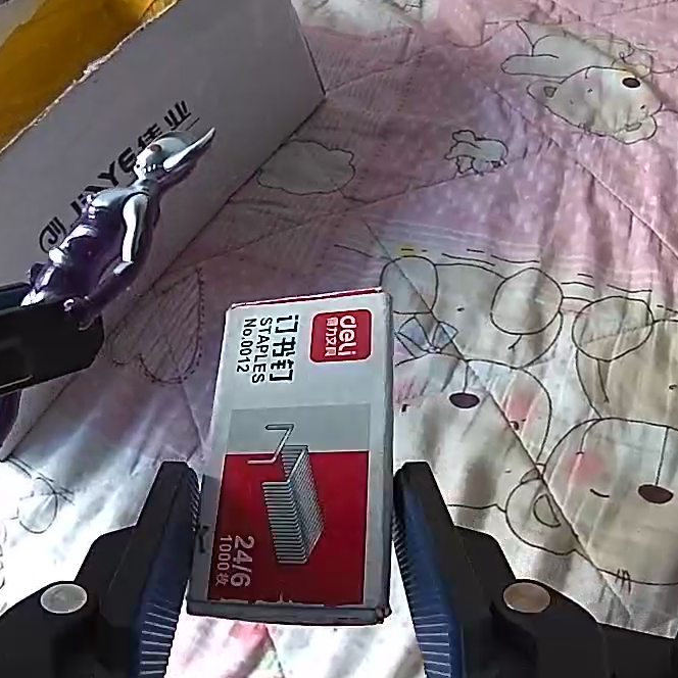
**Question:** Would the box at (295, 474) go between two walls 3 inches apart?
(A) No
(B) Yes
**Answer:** (B) Yes

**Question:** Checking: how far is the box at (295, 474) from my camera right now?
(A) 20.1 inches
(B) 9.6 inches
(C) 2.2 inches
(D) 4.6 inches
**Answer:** (D) 4.6 inches

